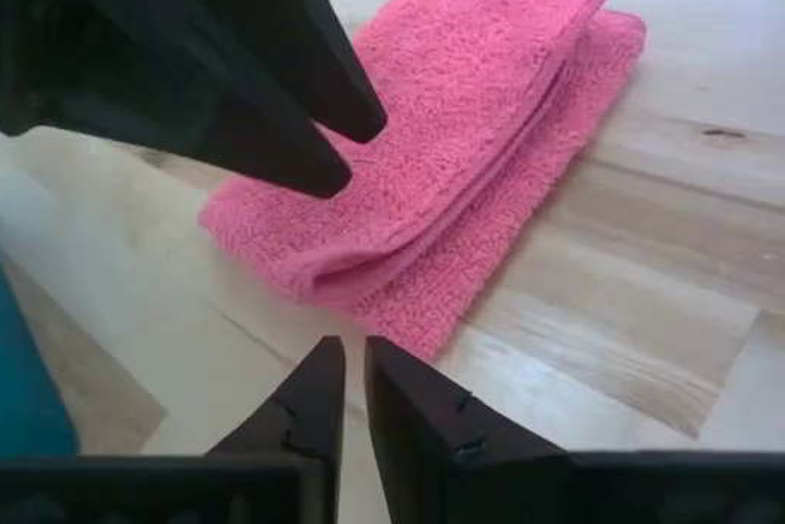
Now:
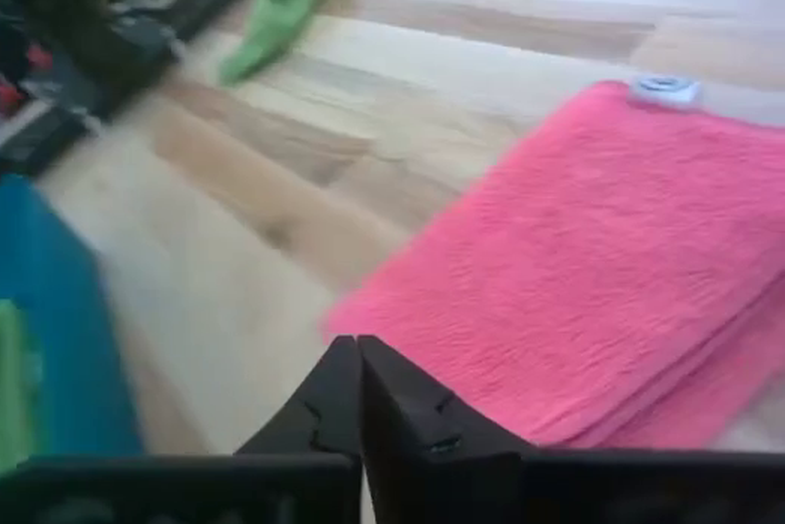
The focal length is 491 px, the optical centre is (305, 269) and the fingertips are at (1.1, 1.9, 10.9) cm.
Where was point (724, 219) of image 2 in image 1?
[512, 60]
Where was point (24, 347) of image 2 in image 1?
out of view
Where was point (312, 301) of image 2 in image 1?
[193, 205]
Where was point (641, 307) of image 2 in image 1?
[456, 139]
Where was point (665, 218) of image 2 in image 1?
[471, 69]
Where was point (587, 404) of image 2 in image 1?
[413, 222]
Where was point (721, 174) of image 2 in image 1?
[509, 29]
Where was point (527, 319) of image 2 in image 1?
[371, 168]
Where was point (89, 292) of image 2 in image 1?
out of view
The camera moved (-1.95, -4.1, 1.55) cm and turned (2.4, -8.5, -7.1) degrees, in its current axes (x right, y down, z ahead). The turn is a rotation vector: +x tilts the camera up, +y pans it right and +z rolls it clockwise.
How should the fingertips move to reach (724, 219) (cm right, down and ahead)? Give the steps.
In image 1: (512, 60)
Lens distortion: small
Corrected for the turn = (512, 60) rotated by (-2.4, 8.5, 7.1) degrees = (625, 101)
Disparity in y = 101 - 219 = -118 px
Pixels from centre = 101 - 269 = -168 px
Depth = (focal length × move down - pixels from centre × move ahead) / disparity = (491 × (-4.1) - (-168) × 1.55) / (-118) = (-2013.1 - (-260.4)) / (-118) = -1752.7 / (-118) = 14.9 cm
Right of the camera ≈ 12.9 cm
Down from the camera ≈ -1.5 cm
From the fingertips = (right, down, depth) - fingertips = (12.9, -1.5, 14.9) - (1.1, 1.9, 10.9) = (11.8, -3.4, 4.0) cm
Between the fingers? no
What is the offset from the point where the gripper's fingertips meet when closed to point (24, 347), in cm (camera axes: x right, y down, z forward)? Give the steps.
In image 1: out of view, so can't triangulate
Estimated depth ≈ 24.0 cm
Right of the camera ≈ -13.9 cm
Down from the camera ≈ 3.9 cm
From the fingertips = (right, down, depth) - fingertips = (-13.9, 3.9, 24.0) - (1.1, 1.9, 10.9) = (-15.0, 2.0, 13.1) cm
Between the fingers? no
